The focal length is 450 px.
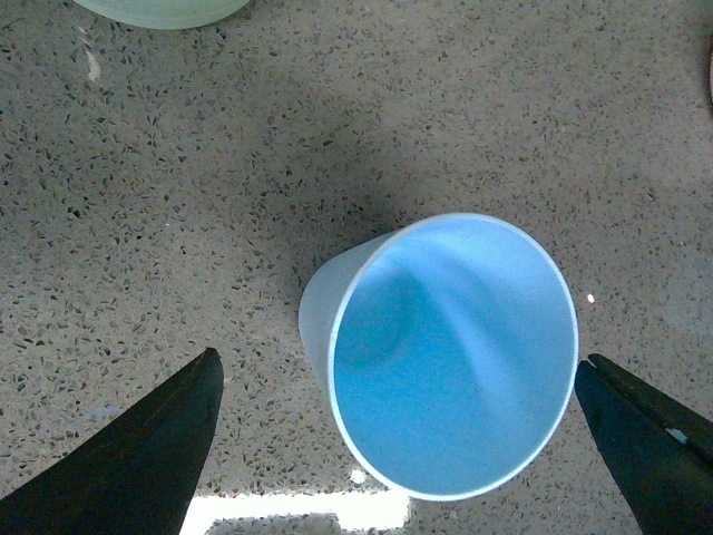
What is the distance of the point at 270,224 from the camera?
0.606 ft

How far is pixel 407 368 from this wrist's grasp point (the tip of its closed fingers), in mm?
88

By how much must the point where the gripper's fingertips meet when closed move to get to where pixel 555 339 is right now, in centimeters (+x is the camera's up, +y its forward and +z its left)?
(0.2, 2.9, -5.0)

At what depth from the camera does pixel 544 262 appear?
0.12 metres

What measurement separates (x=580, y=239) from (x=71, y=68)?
0.810ft

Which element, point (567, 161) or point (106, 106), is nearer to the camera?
point (106, 106)

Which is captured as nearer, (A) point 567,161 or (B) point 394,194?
(B) point 394,194

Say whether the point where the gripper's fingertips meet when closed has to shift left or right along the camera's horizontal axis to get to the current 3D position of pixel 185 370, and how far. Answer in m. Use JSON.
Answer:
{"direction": "left", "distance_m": 0.044}

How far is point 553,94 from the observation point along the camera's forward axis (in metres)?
0.24

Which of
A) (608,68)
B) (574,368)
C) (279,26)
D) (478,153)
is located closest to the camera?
(574,368)

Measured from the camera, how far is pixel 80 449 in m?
0.07

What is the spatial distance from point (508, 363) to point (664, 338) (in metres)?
0.18

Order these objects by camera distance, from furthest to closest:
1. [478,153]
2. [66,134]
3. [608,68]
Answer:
[608,68]
[478,153]
[66,134]

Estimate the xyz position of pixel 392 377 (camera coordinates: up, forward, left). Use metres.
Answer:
(-0.043, 0.185, -0.015)

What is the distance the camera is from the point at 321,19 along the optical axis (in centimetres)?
19.2

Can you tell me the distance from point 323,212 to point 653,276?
20.4 centimetres

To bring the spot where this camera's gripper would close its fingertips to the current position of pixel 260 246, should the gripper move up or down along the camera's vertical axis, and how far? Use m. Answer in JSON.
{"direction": "up", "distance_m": 0.032}

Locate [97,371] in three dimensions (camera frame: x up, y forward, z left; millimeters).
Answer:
(-36, 163, 96)

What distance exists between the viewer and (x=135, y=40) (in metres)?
0.17

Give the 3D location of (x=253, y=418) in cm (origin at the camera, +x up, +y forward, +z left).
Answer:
(-6.0, 18.3, 4.2)

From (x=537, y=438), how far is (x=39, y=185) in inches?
7.20

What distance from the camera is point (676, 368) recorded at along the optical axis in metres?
0.27

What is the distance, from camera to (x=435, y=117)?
0.21m

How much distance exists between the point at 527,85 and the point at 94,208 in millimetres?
212

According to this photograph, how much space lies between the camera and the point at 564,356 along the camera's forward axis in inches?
5.00

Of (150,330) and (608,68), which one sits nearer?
(150,330)
